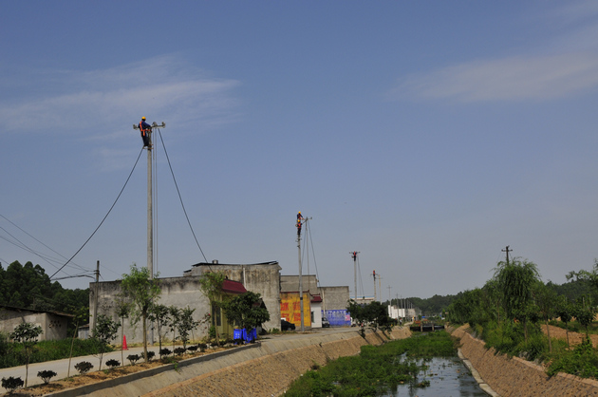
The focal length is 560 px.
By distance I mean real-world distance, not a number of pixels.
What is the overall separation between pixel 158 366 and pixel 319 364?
23314 mm

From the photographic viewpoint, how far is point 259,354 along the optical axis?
34.6m

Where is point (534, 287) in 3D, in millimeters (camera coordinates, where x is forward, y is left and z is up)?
(32688, -13874, -5220)

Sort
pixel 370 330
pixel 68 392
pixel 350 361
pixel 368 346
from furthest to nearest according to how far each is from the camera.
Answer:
pixel 370 330
pixel 368 346
pixel 350 361
pixel 68 392

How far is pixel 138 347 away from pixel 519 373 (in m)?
26.6

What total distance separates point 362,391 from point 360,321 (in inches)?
1812

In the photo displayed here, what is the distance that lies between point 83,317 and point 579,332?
138 ft

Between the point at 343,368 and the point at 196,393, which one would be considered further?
the point at 343,368

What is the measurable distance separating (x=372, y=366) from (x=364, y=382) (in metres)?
9.12

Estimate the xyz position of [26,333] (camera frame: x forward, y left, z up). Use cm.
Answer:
(1789, 879, -435)

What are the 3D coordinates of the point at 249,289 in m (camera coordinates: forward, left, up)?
(67.25, 6.03, -10.97)

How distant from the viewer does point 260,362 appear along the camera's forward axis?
3275cm

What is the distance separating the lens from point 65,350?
1324 inches

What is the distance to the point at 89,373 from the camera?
1983 centimetres

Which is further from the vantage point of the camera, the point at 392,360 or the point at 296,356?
the point at 392,360

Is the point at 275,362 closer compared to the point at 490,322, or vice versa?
the point at 275,362

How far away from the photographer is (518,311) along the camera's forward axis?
32875 mm

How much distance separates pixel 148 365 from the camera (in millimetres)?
23172

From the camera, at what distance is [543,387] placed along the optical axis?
21.7m

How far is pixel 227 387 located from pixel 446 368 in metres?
26.8

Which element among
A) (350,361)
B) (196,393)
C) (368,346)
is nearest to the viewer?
(196,393)

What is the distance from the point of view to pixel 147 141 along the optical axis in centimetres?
3406

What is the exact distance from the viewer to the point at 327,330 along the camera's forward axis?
72688 millimetres
